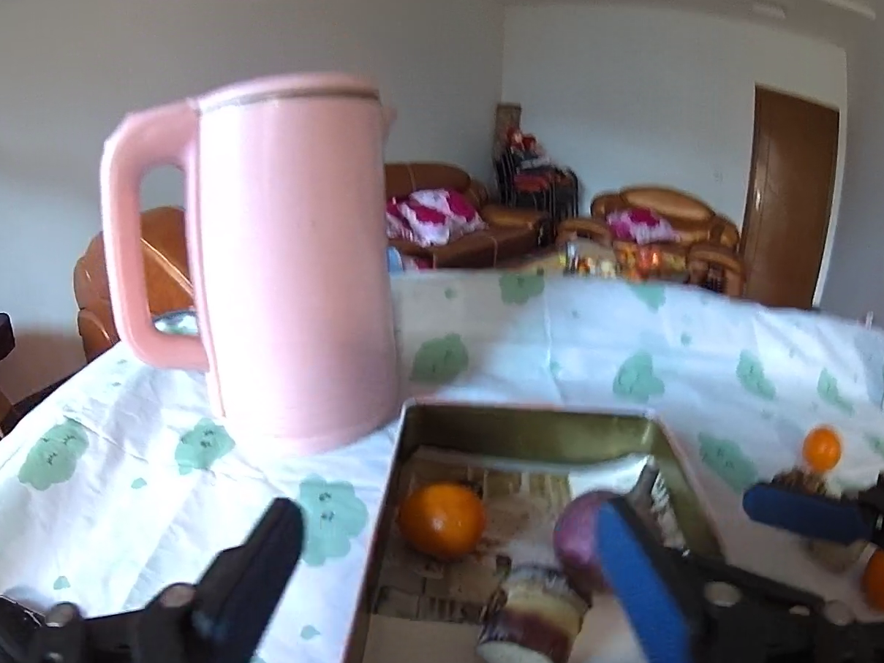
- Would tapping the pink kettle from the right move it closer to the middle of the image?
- no
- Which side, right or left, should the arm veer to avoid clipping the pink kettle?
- right
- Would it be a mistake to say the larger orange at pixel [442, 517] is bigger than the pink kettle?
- yes
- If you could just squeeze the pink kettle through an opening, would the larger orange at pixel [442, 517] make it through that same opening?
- yes
